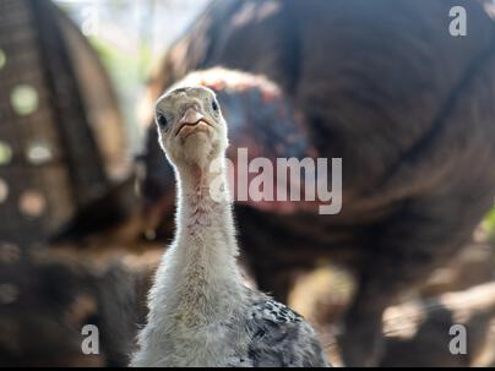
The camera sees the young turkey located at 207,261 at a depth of 71 centimeters.
